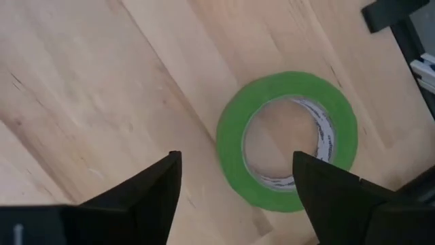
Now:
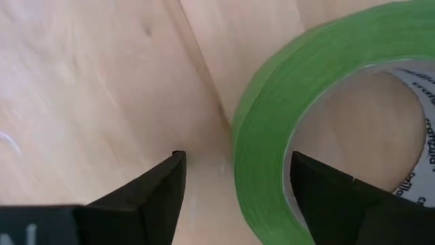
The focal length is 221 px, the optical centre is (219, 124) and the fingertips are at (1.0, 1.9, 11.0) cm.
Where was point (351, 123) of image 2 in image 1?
[277, 126]
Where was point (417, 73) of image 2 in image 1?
[295, 99]
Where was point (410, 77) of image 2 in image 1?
[296, 100]
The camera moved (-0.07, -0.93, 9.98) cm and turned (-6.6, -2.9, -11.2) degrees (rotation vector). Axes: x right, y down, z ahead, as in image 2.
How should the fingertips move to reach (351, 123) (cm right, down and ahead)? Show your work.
Same point in image 1: (277, 126)
Lens distortion: small
Without the rotation = (277, 126) rotated by (6.6, 2.9, 11.2) degrees = (290, 113)
Disparity in x = 290 - 351 = -61 px
Pixels from centre = 290 - 219 = 71 px
Depth = (focal length · move right - pixels from centre · move ahead) / disparity = (221 · (-0.07) - 71 · 9.98) / (-61) = (-15.47 - 708.58) / (-61) = -724.05 / (-61) = 11.9 cm
Right of the camera = (x - centre x) · depth / focal length = (351 - 219) · 11.9 / 221 = 7.1 cm
Down from the camera = (y - centre y) · depth / focal length = (123 - 124) · 11.9 / 221 = -0.1 cm
From the fingertips = (right, down, depth) - fingertips = (7.1, -0.1, 11.9) - (1.0, 1.9, 11.0) = (6.1, -2.0, 0.9) cm
Would the fingertips close on that exact spot? no
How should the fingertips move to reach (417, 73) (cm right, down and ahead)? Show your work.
Same point in image 1: (295, 99)
Lens distortion: small
Without the rotation = (295, 99) rotated by (6.6, 2.9, 11.2) degrees = (315, 89)
Disparity in x = 315 - 417 = -102 px
Pixels from centre = 315 - 219 = 96 px
Depth = (focal length · move right - pixels from centre · move ahead) / disparity = (221 · (-0.07) - 96 · 9.98) / (-102) = (-15.47 - 958.08) / (-102) = -973.55 / (-102) = 9.5 cm
Right of the camera = (x - centre x) · depth / focal length = (417 - 219) · 9.5 / 221 = 8.5 cm
Down from the camera = (y - centre y) · depth / focal length = (73 - 124) · 9.5 / 221 = -2.2 cm
From the fingertips = (right, down, depth) - fingertips = (8.5, -2.2, 9.5) - (1.0, 1.9, 11.0) = (7.5, -4.1, -1.5) cm
Would the fingertips close on that exact spot? no
